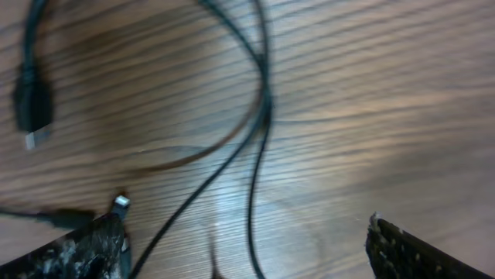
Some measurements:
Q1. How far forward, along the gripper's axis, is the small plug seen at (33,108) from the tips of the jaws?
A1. 5.8 centimeters

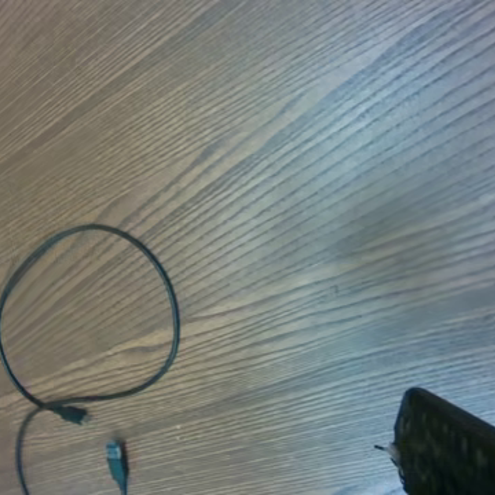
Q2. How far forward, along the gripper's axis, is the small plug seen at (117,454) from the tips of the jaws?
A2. 21.9 centimeters

